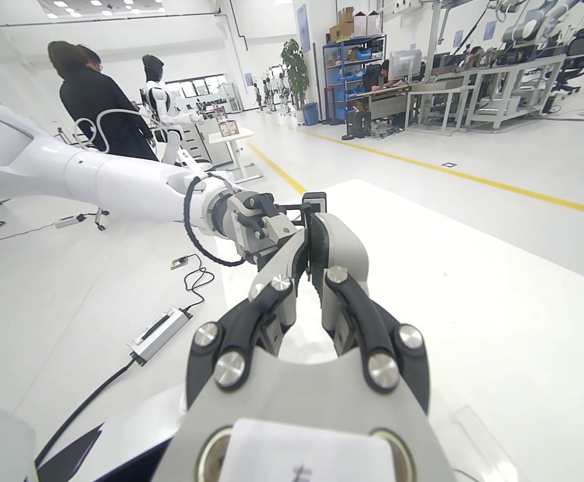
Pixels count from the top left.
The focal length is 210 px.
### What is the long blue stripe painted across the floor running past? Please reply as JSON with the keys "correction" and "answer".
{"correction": "The long stripe on the floor is yellow, not blue.", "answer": "It runs past the desks and shelving on the far side of the room."}

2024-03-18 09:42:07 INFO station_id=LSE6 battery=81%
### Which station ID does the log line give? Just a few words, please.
LSE6

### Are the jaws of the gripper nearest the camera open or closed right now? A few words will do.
Nearly closed

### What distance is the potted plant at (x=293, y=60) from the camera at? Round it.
approx. 4.5 m

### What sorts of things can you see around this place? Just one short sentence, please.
I can see robot arms with grippers, a white tabletop, people, desks, a monitor, blue shelving, a plant, cables and a yellow floor line.

